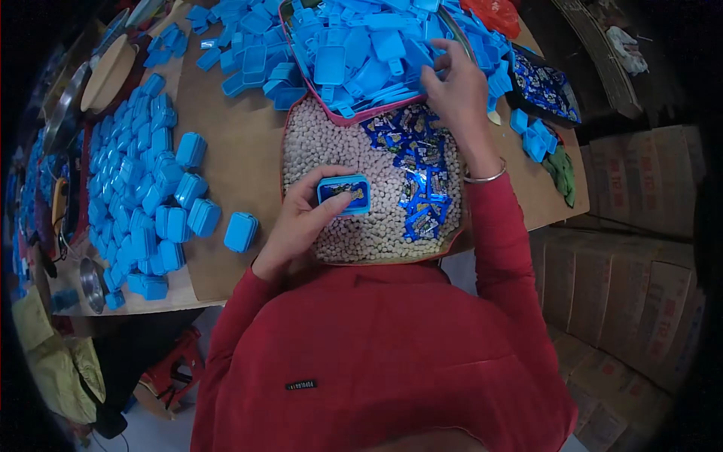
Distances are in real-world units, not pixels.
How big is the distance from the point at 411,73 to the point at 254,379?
16.67 inches

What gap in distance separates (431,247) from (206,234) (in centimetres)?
38.1

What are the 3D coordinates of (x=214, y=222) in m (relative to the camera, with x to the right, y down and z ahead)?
(-0.252, -0.022, 0.342)

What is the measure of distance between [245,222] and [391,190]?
0.233m

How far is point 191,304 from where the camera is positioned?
364 millimetres

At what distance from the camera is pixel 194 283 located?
36.6 centimetres

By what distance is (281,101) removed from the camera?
1.135 ft

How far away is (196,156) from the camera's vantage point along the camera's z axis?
1.049ft

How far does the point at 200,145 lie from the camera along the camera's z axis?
32.1 centimetres

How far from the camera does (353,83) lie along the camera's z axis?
0.263m

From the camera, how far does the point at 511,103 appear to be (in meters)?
0.406

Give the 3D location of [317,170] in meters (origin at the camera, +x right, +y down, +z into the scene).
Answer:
(-0.050, -0.073, 0.256)

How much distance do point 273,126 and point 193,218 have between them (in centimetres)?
21.4

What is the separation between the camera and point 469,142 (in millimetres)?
223

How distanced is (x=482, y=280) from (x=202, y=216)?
461 mm

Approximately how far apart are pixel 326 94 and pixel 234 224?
0.762 feet

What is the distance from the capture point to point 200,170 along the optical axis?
35.4 cm

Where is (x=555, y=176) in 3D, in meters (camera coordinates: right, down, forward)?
(0.496, -0.148, 0.421)
